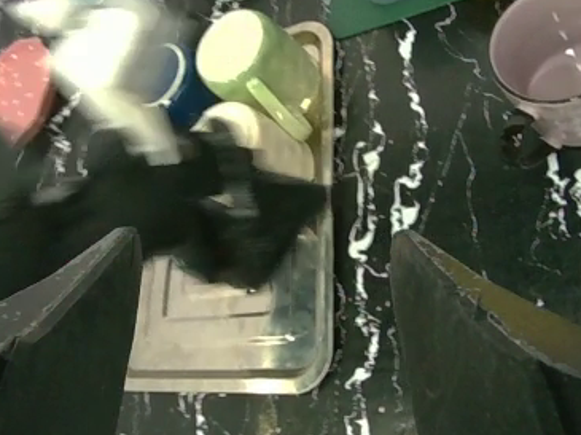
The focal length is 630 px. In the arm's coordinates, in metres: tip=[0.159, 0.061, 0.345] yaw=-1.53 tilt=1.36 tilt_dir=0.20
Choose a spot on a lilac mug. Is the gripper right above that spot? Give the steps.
Lilac mug: at (569, 47)
Spot straight below the gripper: (579, 373)
Error right in the image ~ 0.042 m
Error up in the image ~ 0.222 m
Image right, in the arm's axes = (cos(yaw), sin(yaw)) = (cos(-1.53), sin(-1.53)) = (0.041, -0.999)
Image up, in the arm's axes = (-sin(yaw), cos(yaw)) = (0.999, 0.041)
Move = error right * image right + error up * image up = 0.042 * (0.041, -0.999) + 0.222 * (0.999, 0.041) = (0.224, -0.033) m
New position = tip + move = (0.159, 0.061) + (0.224, -0.033) = (0.383, 0.028) m
Length of the move = sqrt(0.224**2 + (-0.033)**2) = 0.226 m
Lined up (within 0.02 m)? 0.226 >= 0.02, so no
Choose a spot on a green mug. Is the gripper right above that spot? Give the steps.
Green mug: at (250, 62)
Spot straight below the gripper: (579, 373)
Error right in the image ~ -0.189 m
Error up in the image ~ 0.257 m
Image right, in the arm's axes = (cos(yaw), sin(yaw)) = (cos(-1.53), sin(-1.53)) = (0.041, -0.999)
Image up, in the arm's axes = (-sin(yaw), cos(yaw)) = (0.999, 0.041)
Move = error right * image right + error up * image up = -0.189 * (0.041, -0.999) + 0.257 * (0.999, 0.041) = (0.249, 0.199) m
New position = tip + move = (0.159, 0.061) + (0.249, 0.199) = (0.408, 0.260) m
Length of the move = sqrt(0.249**2 + 0.199**2) = 0.319 m
Lined up (within 0.02 m)? 0.319 >= 0.02, so no
